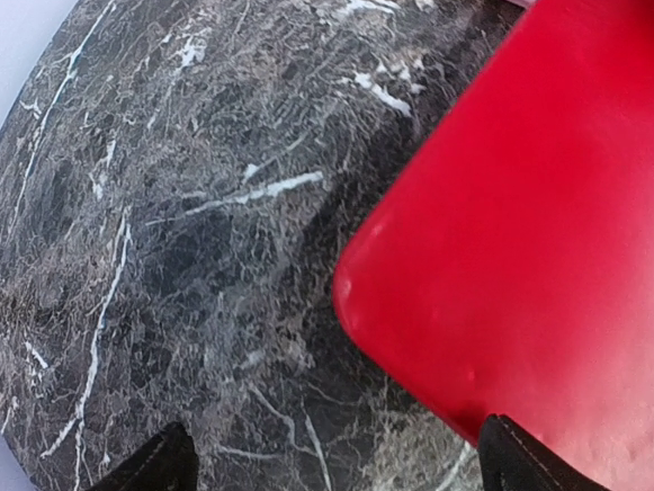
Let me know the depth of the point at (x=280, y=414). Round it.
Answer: 0.18 m
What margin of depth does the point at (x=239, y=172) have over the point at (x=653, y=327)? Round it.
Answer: 0.12 m
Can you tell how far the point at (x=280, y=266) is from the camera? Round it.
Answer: 0.19 m
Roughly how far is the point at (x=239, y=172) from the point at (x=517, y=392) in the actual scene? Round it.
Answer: 0.17 m
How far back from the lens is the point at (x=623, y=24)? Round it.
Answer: 0.10 m
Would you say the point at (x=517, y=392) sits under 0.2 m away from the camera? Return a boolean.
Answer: True
